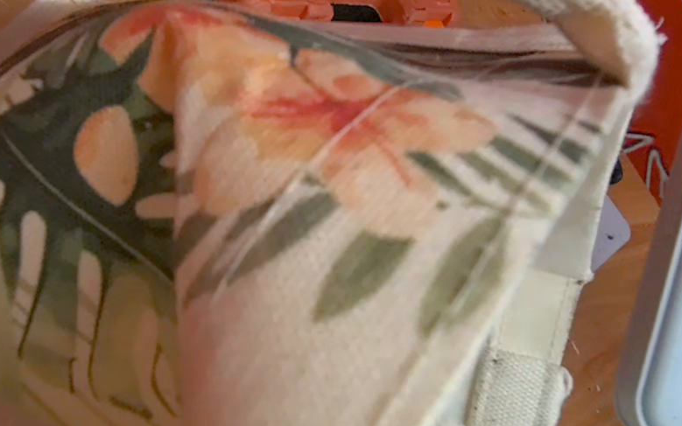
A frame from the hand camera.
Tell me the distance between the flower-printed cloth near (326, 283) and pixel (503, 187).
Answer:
1.2in.
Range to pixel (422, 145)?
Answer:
3.8in.
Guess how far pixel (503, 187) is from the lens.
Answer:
3.7in.
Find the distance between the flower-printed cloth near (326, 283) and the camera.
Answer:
3.2in.
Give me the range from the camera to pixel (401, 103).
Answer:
4.2in.
